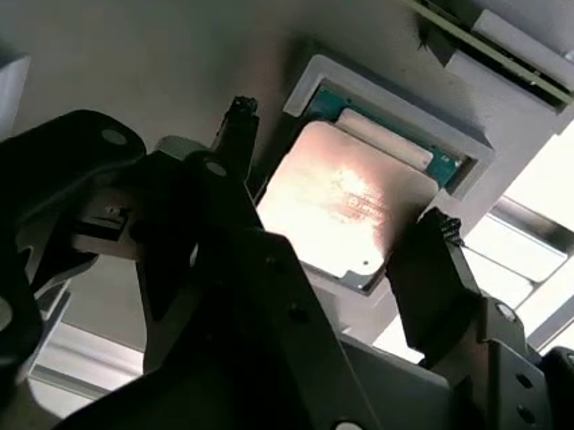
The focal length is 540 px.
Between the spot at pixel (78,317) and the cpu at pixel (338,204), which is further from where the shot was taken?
The more distant is the spot at pixel (78,317).
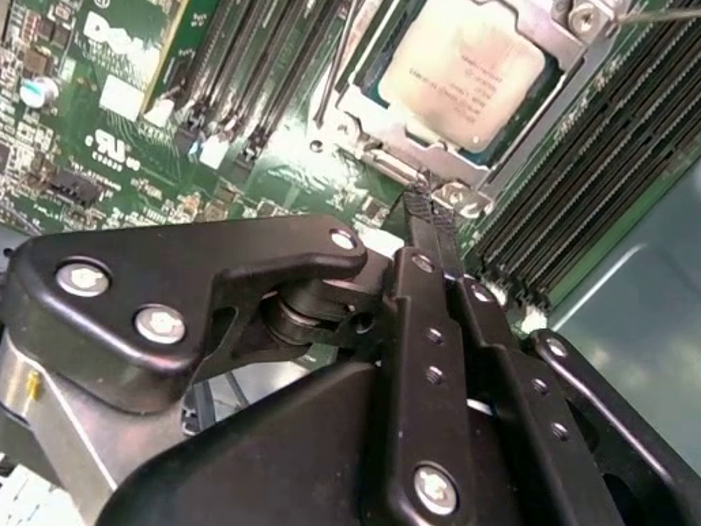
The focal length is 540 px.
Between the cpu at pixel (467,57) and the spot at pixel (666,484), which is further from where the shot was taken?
The more distant is the cpu at pixel (467,57).
